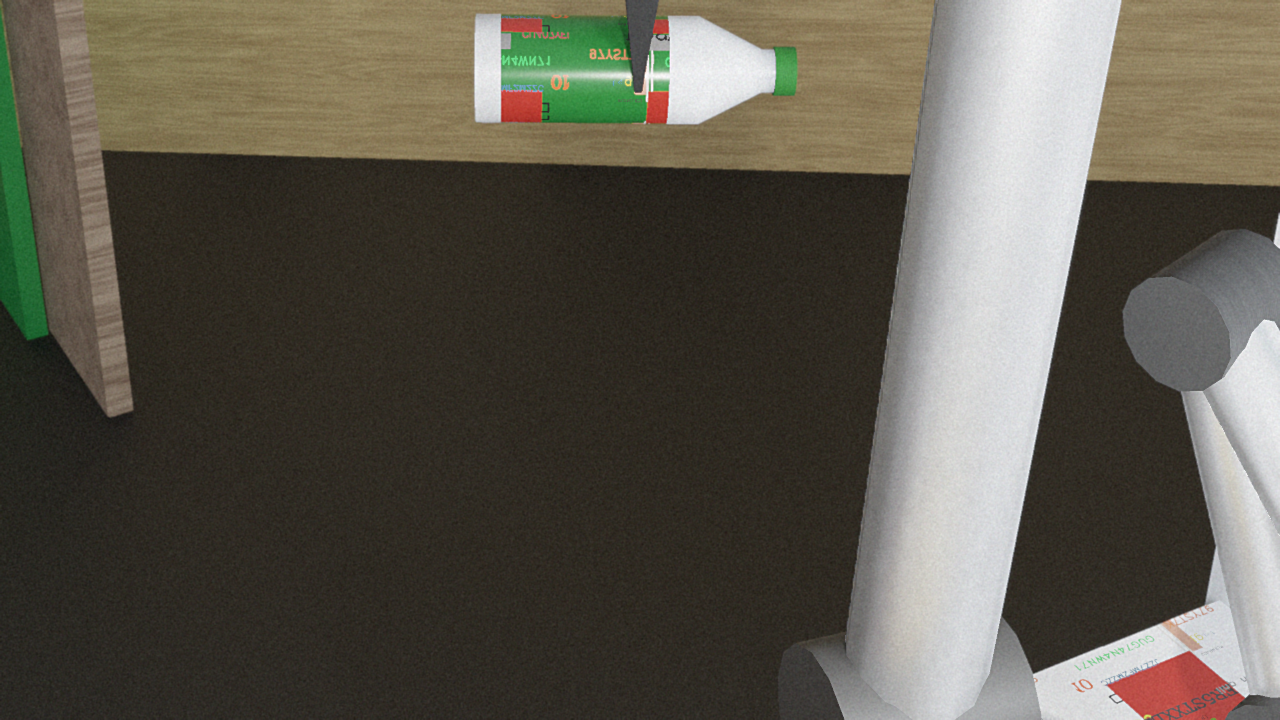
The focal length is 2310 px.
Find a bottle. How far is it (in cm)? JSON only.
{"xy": [600, 72], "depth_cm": 136.9}
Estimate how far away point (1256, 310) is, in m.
1.105
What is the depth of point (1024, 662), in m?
1.150
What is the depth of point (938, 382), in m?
1.004
